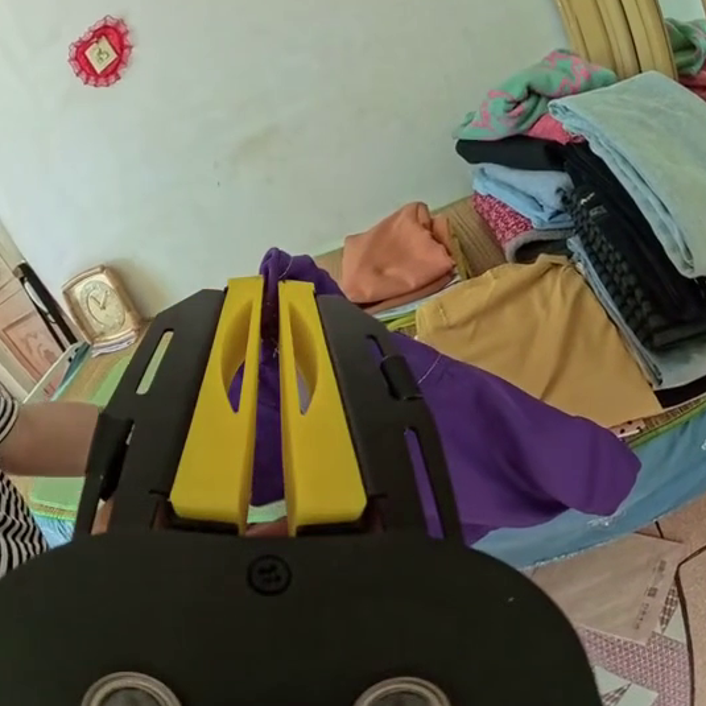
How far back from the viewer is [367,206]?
1.314 metres

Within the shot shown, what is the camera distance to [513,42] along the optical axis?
94.0 cm

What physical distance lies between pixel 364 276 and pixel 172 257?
961 millimetres

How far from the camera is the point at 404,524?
6.5 centimetres

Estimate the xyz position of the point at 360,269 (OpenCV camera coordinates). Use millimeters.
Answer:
(25, -219, 977)

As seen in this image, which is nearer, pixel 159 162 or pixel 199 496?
pixel 199 496

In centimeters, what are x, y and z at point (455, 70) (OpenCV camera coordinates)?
(40.2, -91.5, 100.9)

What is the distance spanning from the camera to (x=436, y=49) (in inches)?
37.98

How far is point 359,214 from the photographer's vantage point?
1.335 meters

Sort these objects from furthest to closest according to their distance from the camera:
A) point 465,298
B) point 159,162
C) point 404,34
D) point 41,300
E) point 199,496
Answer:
point 41,300 → point 159,162 → point 404,34 → point 465,298 → point 199,496

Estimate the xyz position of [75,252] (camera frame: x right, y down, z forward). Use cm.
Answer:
(-131.8, -44.8, 138.8)

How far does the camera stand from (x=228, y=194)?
1.268 meters

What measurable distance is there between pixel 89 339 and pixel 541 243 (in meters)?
1.936

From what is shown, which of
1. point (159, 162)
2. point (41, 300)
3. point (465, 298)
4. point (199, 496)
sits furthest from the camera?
point (41, 300)

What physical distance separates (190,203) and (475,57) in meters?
1.209

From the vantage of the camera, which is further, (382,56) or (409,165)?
(409,165)

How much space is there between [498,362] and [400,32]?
1087 mm

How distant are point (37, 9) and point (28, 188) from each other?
2.787 ft

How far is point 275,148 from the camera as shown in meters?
1.166

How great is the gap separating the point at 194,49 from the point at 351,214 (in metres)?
0.851

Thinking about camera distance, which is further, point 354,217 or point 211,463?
point 354,217

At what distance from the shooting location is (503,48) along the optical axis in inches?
37.55

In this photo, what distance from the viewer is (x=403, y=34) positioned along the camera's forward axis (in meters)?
0.934
